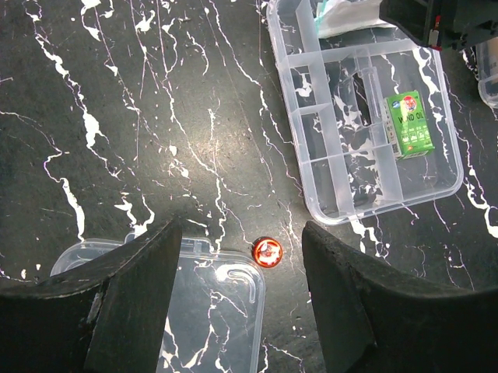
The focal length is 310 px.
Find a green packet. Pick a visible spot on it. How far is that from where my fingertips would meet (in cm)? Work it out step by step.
Where the fingertips would meet: at (239, 227), depth ≈ 14.9 cm
Green packet: at (407, 128), depth ≈ 27.4 cm
Ahead = object depth - fingertip depth = 27.4 - 14.9 = 12.5 cm
Right of the fingertips ≈ 15.0 cm
Down from the fingertips ≈ -7.3 cm
Straight-line distance = √(ahead² + right² + down²) = √(12.5² + 15.0² + (-7.3)²) = 20.8 cm
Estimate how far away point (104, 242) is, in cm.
25.0
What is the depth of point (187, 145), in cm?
26.3
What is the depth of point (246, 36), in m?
0.27
